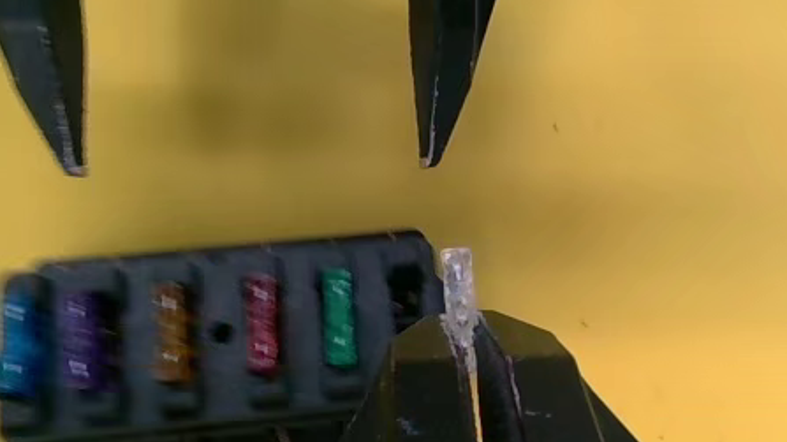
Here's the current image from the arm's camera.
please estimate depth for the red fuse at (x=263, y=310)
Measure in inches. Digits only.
5.5

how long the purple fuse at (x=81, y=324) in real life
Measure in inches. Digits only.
0.8

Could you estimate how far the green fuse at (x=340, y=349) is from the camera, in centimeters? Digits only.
13.9

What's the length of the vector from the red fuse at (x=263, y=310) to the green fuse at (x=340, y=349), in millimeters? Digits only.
18

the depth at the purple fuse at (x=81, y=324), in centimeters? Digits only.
13.7

